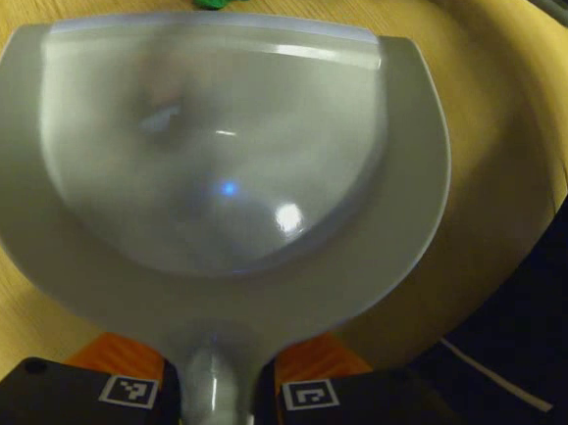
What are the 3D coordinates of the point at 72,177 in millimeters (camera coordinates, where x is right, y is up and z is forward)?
(-99, 16, 122)

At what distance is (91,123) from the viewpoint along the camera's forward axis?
12.2cm

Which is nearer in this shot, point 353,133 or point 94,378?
point 94,378

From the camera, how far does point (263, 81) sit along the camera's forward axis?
0.447 ft

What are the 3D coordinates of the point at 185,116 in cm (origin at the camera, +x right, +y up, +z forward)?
(-4.5, 5.2, 13.5)

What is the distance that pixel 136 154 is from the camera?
133 millimetres

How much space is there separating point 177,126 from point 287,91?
5.7 centimetres

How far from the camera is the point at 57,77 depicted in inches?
4.32

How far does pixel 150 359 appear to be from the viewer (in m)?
0.084

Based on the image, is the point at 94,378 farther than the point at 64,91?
No

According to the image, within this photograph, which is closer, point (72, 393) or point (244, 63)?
point (72, 393)

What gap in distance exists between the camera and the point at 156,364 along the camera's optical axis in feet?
0.270

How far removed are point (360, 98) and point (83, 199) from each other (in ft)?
0.489

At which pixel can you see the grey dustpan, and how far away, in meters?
(217,158), 0.144 meters

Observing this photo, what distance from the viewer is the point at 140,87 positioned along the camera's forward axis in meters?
0.124

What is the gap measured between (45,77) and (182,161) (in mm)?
89

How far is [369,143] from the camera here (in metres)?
0.154

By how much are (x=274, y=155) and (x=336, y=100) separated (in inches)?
1.79
